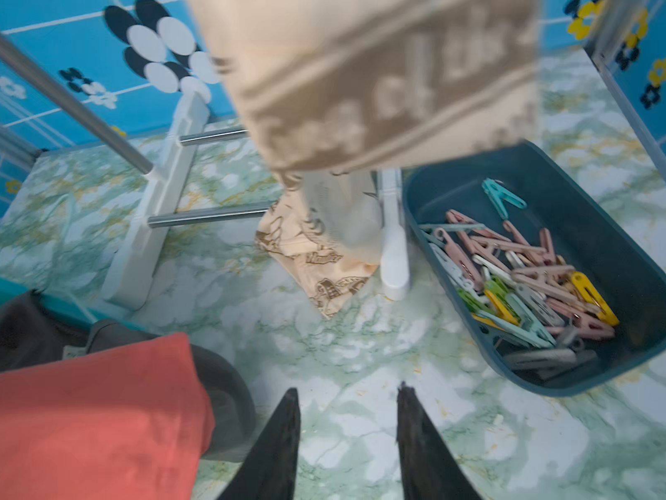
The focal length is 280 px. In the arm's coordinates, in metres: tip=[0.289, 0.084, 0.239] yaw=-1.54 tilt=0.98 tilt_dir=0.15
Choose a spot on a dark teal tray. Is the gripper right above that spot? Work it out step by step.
Dark teal tray: pixel (589, 238)
Going straight down, the gripper lands at: (381, 408)
Offset right in the image ≈ 0.228 m
Offset up in the image ≈ 0.146 m
Image right, in the arm's axes = (cos(yaw), sin(yaw)) = (cos(-1.54), sin(-1.54)) = (0.031, -1.000)
Image up, in the arm's axes = (-sin(yaw), cos(yaw)) = (1.000, 0.031)
Move = offset right · image right + offset up · image up = 0.228 · (0.031, -1.000) + 0.146 · (1.000, 0.031) = (0.153, -0.223) m
Goal = tip + move = (0.289, 0.084) + (0.153, -0.223) = (0.442, -0.139) m
Length of the move = √(0.153² + (-0.223)²) = 0.270 m
Lined up (within 0.02 m)? 0.270 ≥ 0.02, so no
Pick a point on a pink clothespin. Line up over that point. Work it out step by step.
Pink clothespin: pixel (456, 254)
Going straight down, the gripper lands at: (381, 408)
Offset right in the image ≈ 0.099 m
Offset up in the image ≈ 0.148 m
Image right, in the arm's axes = (cos(yaw), sin(yaw)) = (cos(-1.54), sin(-1.54)) = (0.031, -1.000)
Image up, in the arm's axes = (-sin(yaw), cos(yaw)) = (1.000, 0.031)
Move = offset right · image right + offset up · image up = 0.099 · (0.031, -1.000) + 0.148 · (1.000, 0.031) = (0.151, -0.094) m
Goal = tip + move = (0.289, 0.084) + (0.151, -0.094) = (0.440, -0.010) m
Length of the move = √(0.151² + (-0.094)²) = 0.178 m
Lined up before moving (within 0.02 m)? 0.178 ≥ 0.02, so no
